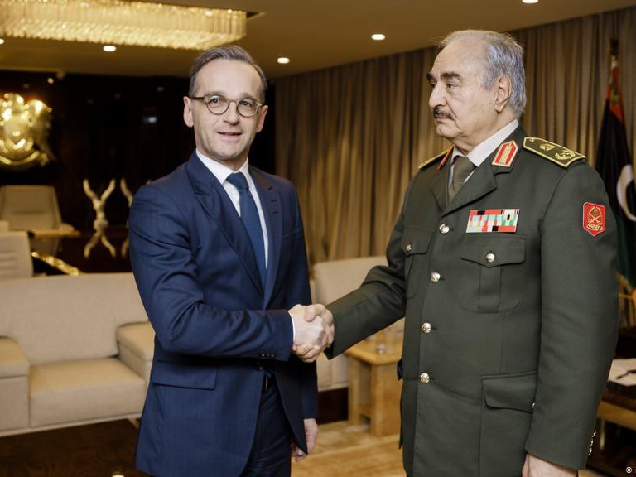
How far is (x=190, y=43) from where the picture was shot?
639 centimetres

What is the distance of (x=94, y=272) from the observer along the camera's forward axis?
20.2 ft

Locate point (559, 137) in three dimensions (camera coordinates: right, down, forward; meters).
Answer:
(1.91, -0.79, 6.15)

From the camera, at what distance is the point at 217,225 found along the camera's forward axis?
1733 millimetres

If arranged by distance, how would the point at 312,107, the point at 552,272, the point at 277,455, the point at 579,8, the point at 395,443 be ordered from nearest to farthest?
the point at 552,272
the point at 277,455
the point at 395,443
the point at 579,8
the point at 312,107

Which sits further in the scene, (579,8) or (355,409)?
(579,8)

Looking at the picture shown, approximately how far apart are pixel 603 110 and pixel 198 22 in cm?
313

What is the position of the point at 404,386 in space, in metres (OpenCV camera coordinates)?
(0.21, 0.36, 1.90)

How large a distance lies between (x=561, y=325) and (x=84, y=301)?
3334 millimetres

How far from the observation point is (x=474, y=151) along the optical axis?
71.5 inches

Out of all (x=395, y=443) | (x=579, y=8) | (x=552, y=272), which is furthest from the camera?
(x=579, y=8)

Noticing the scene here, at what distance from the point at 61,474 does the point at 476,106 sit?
2.02 meters

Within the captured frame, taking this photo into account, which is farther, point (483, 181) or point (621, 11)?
point (621, 11)

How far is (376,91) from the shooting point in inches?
330

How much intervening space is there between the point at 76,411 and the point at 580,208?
9.64ft

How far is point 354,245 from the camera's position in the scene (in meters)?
8.80

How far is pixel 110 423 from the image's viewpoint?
3449mm

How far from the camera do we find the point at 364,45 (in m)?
7.38

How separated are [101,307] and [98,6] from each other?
98.5 inches

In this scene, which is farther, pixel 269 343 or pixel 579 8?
pixel 579 8

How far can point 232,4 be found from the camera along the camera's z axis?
5519mm

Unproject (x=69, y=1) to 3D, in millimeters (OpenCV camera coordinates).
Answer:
(-1760, -1686, 5661)

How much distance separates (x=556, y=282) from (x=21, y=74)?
9931 mm
